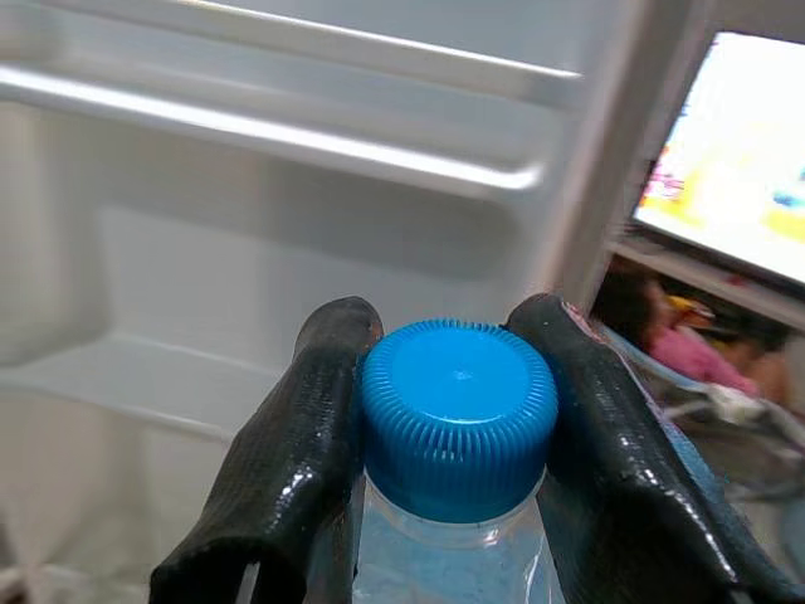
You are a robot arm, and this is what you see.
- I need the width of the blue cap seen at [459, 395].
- 2.6 centimeters
